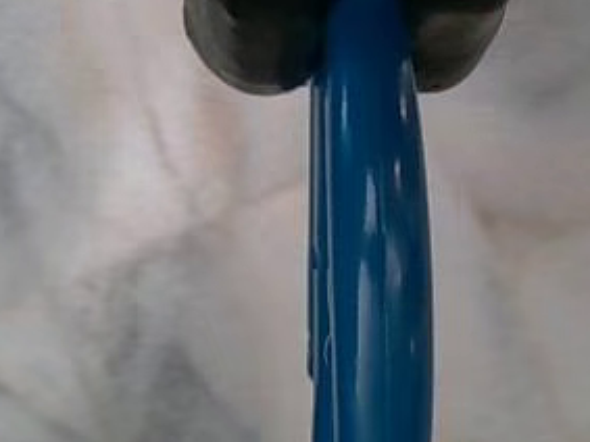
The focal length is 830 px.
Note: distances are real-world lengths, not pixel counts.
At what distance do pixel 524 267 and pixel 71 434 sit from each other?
412 millimetres

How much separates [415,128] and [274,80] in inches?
0.88

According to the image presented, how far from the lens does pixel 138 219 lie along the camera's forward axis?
0.700m

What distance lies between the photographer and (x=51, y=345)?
737 millimetres

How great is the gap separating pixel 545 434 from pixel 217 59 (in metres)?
0.626

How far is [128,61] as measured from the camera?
2.229 feet

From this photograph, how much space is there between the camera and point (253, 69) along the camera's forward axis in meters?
0.091

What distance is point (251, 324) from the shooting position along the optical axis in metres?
0.695

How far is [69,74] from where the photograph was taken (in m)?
0.691

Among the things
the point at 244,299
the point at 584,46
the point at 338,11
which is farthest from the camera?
the point at 244,299

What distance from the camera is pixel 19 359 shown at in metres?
0.746

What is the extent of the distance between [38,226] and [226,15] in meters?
0.674

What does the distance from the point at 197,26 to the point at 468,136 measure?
554mm

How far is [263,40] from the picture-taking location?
0.272 ft

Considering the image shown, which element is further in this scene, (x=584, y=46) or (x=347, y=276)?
(x=584, y=46)

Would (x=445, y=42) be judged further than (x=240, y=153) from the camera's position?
No

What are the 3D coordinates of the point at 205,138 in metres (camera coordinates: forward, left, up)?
(0.677, 0.072, 0.068)

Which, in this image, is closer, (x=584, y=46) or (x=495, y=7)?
(x=495, y=7)

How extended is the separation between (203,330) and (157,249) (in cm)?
7.7

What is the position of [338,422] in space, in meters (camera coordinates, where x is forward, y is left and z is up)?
(0.080, -0.004, -0.019)

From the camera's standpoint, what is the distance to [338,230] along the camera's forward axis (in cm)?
7.7

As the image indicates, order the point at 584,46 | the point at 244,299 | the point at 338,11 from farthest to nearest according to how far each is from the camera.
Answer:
the point at 244,299 > the point at 584,46 > the point at 338,11

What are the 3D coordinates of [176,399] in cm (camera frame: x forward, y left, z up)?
(72.2, 9.9, -14.8)
